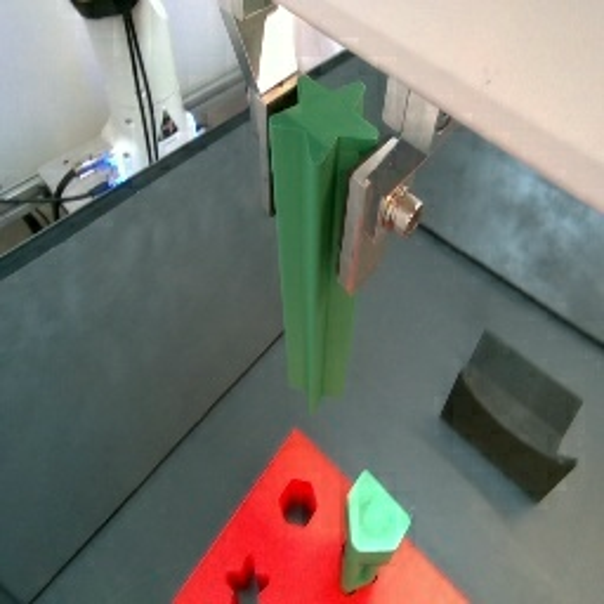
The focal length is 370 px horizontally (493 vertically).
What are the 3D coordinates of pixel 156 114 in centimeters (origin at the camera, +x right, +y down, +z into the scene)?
(-21.0, -21.7, 55.9)

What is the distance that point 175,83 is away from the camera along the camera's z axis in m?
0.575

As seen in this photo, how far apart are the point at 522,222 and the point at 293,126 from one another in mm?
558

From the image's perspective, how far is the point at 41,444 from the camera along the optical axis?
0.354 metres

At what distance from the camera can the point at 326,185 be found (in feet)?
0.407

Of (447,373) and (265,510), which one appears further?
(447,373)

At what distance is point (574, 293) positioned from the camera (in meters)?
0.522

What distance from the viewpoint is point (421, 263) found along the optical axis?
0.597m

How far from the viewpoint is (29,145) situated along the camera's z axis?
2.406 feet

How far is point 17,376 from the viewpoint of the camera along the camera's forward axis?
0.346 m

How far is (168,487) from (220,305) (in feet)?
0.552

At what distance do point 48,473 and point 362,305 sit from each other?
1.344ft

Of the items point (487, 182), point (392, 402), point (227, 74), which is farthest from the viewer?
point (227, 74)

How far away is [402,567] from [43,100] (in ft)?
2.843

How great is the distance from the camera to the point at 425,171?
2.074ft

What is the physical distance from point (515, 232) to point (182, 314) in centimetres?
49.5

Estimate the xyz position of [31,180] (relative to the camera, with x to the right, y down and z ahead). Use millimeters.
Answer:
(-513, -182, 713)

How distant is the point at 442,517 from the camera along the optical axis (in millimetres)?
394

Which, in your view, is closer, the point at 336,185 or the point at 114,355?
the point at 336,185

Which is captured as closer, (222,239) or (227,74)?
(222,239)

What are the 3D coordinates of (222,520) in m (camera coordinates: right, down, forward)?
(-0.077, 0.173, 0.392)

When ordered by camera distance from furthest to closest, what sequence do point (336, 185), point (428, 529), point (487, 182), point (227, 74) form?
point (227, 74) → point (487, 182) → point (428, 529) → point (336, 185)

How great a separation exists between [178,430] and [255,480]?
0.333ft
